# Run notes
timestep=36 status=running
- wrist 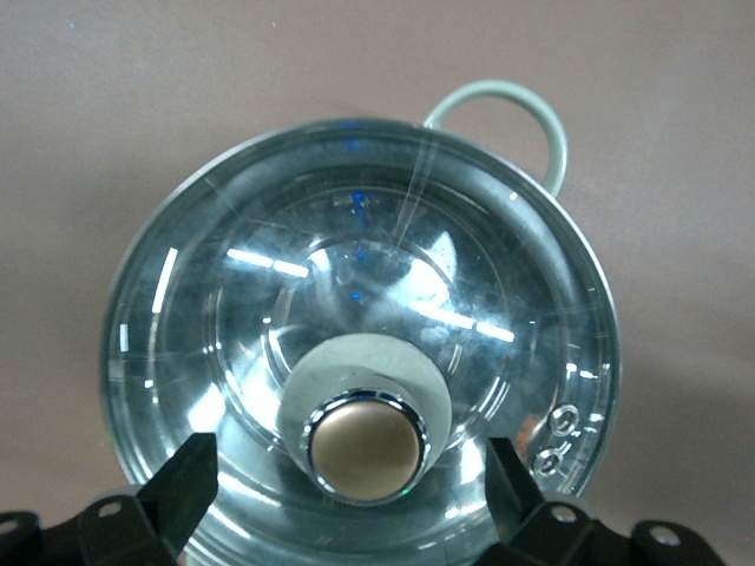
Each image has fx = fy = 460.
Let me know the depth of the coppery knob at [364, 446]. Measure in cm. 15.2 cm
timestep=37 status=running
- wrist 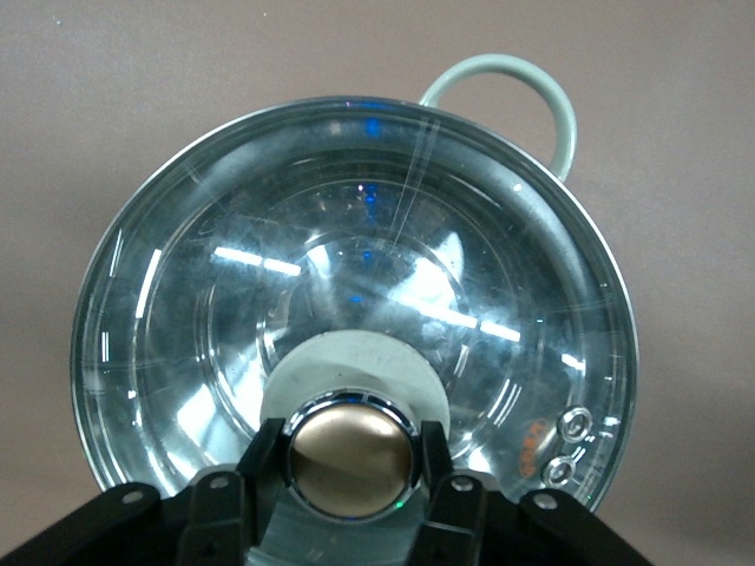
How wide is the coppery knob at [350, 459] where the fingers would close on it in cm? 4.0 cm
